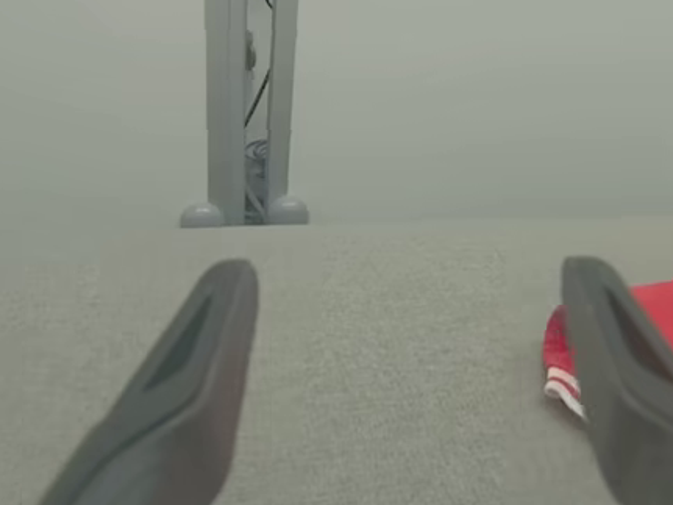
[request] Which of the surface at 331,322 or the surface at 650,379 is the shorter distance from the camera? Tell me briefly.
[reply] The surface at 650,379.
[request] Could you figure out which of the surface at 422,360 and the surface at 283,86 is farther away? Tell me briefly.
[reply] The surface at 283,86, I'd say.
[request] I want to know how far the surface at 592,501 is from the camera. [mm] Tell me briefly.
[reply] Depth: 236 mm.
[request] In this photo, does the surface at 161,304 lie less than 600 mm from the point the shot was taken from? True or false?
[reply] true
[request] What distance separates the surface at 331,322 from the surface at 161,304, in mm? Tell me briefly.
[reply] Just about 72 mm.
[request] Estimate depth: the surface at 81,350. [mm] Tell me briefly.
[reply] Approximately 296 mm.
